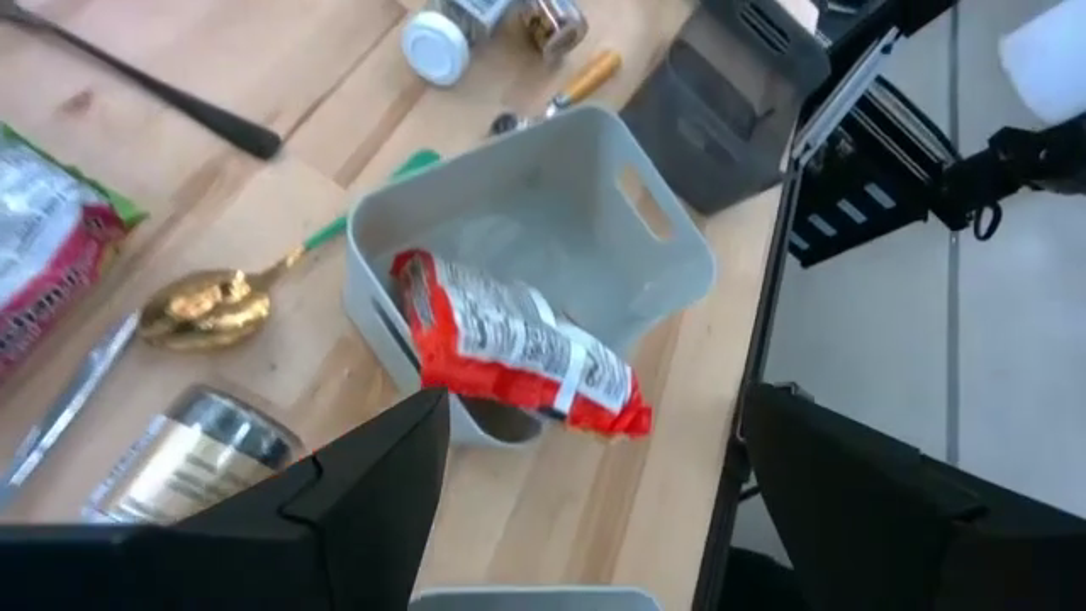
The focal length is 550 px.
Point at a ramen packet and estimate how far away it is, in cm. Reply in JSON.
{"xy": [503, 350], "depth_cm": 22.7}
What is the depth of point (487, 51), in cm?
41.9
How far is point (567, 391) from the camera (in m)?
0.241
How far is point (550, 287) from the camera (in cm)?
37.4
